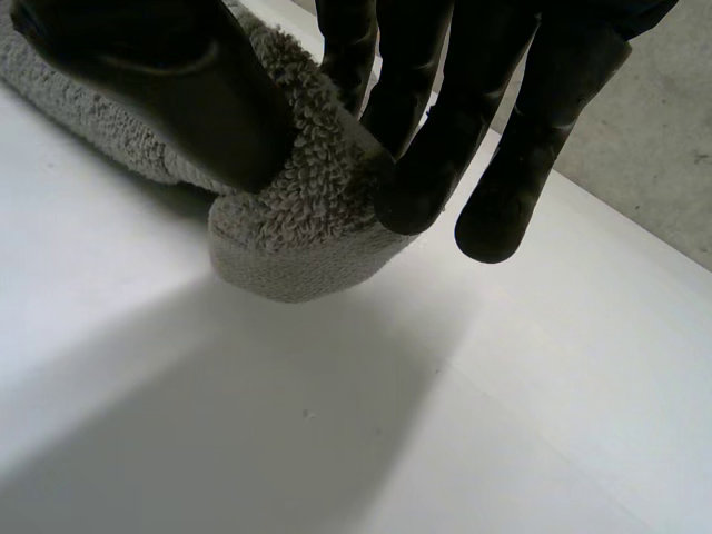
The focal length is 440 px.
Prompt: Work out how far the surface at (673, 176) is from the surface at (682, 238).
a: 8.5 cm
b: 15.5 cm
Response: a

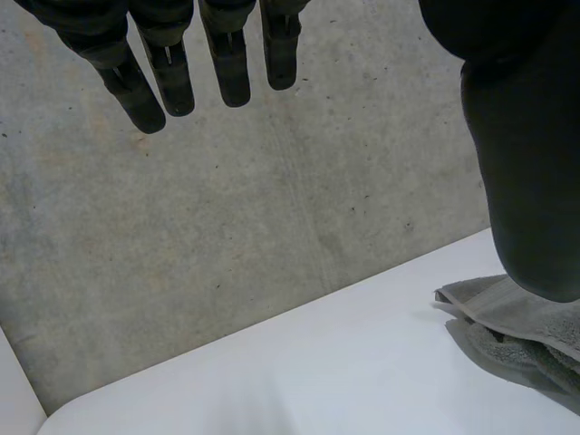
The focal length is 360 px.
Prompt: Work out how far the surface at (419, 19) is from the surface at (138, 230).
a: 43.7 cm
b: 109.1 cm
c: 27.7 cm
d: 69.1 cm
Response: d

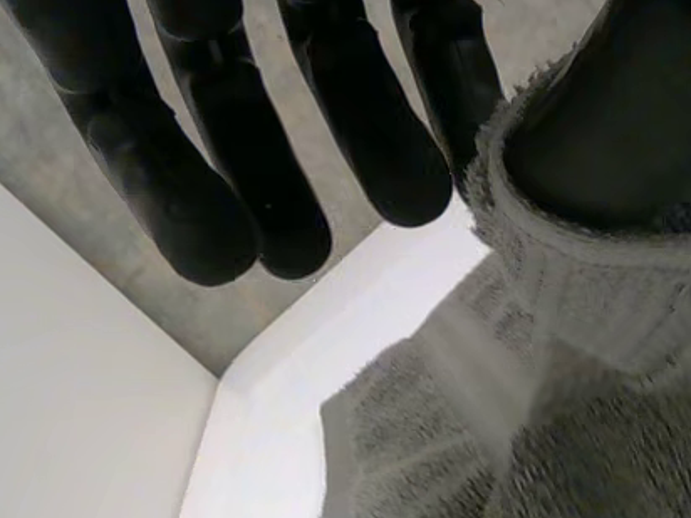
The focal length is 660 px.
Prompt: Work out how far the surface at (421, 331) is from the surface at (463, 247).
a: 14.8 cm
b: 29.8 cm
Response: a

